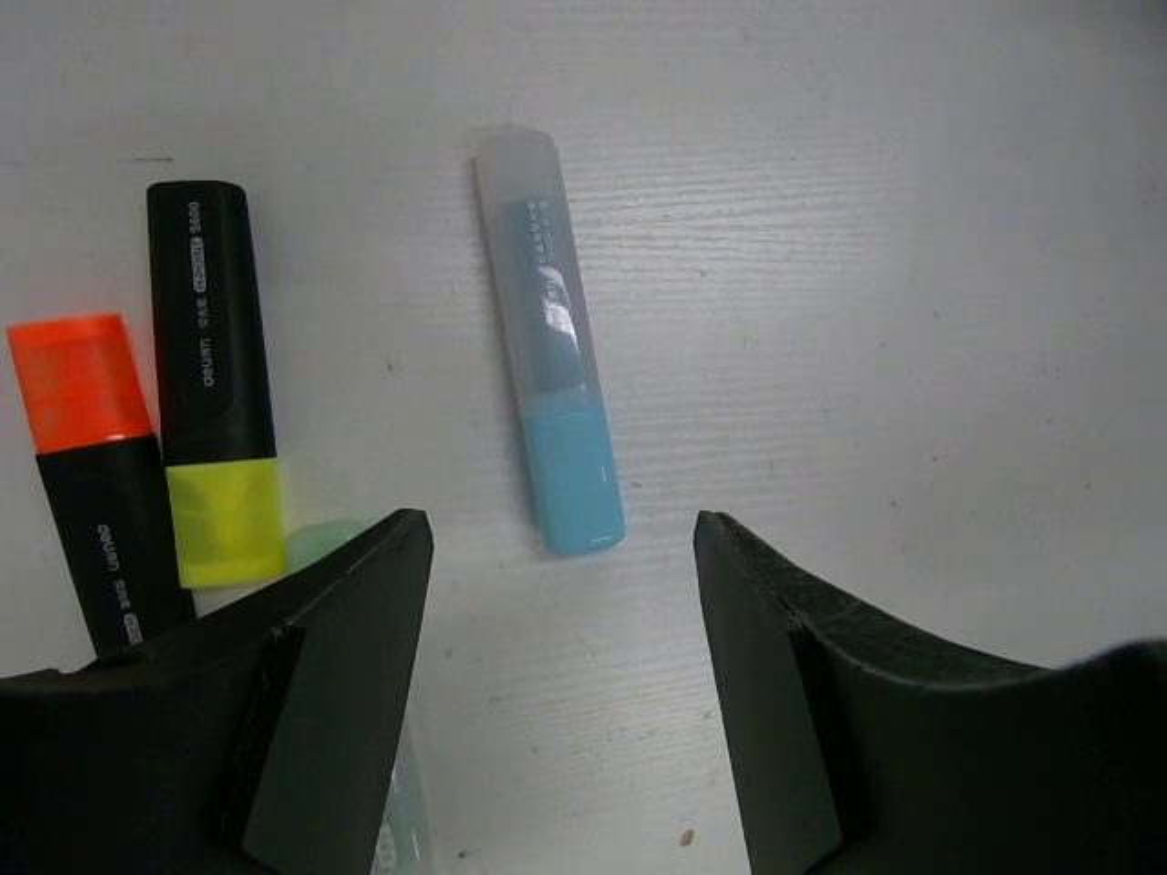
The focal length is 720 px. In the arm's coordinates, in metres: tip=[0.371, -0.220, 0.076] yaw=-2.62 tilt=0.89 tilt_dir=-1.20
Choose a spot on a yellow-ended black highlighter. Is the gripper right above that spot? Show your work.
Yellow-ended black highlighter: at (208, 363)
Going straight down, the gripper lands at: (536, 505)
Offset right in the image ~ -0.083 m
Offset up in the image ~ 0.038 m
Image right, in the arm's axes = (cos(yaw), sin(yaw)) = (cos(-2.62), sin(-2.62)) = (-0.867, -0.498)
Image up, in the arm's axes = (-sin(yaw), cos(yaw)) = (0.498, -0.867)
Move = offset right * image right + offset up * image up = -0.083 * (-0.867, -0.498) + 0.038 * (0.498, -0.867) = (0.091, 0.008) m
Goal = tip + move = (0.371, -0.220) + (0.091, 0.008) = (0.462, -0.212) m
Distance to move = sqrt(0.091**2 + 0.008**2) = 0.091 m
Lined up (within 0.02 m)? 0.091 >= 0.02, so no
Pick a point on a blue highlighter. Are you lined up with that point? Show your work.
Blue highlighter: at (546, 349)
Going straight down, the gripper lands at: (536, 505)
Offset right in the image ~ 0.003 m
Offset up in the image ~ 0.043 m
Image right, in the arm's axes = (cos(yaw), sin(yaw)) = (cos(-2.62), sin(-2.62)) = (-0.867, -0.498)
Image up, in the arm's axes = (-sin(yaw), cos(yaw)) = (0.498, -0.867)
Move = offset right * image right + offset up * image up = 0.003 * (-0.867, -0.498) + 0.043 * (0.498, -0.867) = (0.019, -0.039) m
Goal = tip + move = (0.371, -0.220) + (0.019, -0.039) = (0.390, -0.259) m
Distance to move = sqrt(0.019**2 + (-0.039)**2) = 0.043 m
Lined up (within 0.02 m)? 0.043 >= 0.02, so no
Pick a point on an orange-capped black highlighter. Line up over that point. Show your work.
Orange-capped black highlighter: at (92, 474)
Going straight down, the gripper lands at: (536, 505)
Offset right in the image ~ -0.111 m
Offset up in the image ~ 0.011 m
Image right, in the arm's axes = (cos(yaw), sin(yaw)) = (cos(-2.62), sin(-2.62)) = (-0.867, -0.498)
Image up, in the arm's axes = (-sin(yaw), cos(yaw)) = (0.498, -0.867)
Move = offset right * image right + offset up * image up = -0.111 * (-0.867, -0.498) + 0.011 * (0.498, -0.867) = (0.102, 0.046) m
Goal = tip + move = (0.371, -0.220) + (0.102, 0.046) = (0.473, -0.174) m
Distance to move = sqrt(0.102**2 + 0.046**2) = 0.112 m
Lined up already (within 0.02 m)? 0.112 >= 0.02, so no
